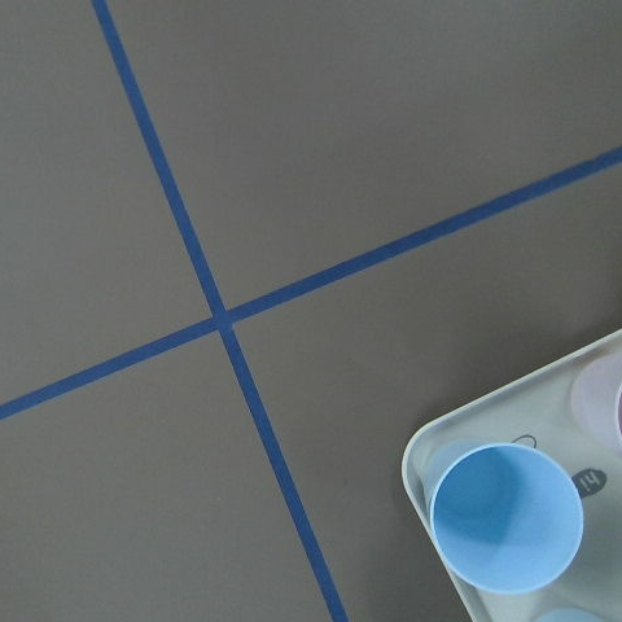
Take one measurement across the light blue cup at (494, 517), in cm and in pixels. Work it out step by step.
Real size ≈ 9.6 cm
Edge pixels: (429, 517), (582, 517)
Apparent size = 582 - 429 = 153 px
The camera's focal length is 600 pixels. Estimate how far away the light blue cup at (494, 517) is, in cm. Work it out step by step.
Distance = focal length × real size / apparent size = 600 × 9.6 / 153 = 37.6 cm
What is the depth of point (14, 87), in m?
0.457
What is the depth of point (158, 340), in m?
0.430
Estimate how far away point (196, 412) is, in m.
0.425
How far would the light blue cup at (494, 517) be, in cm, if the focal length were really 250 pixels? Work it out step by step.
Distance = focal length × real size / apparent size = 250 × 9.6 / 153 = 15.7 cm
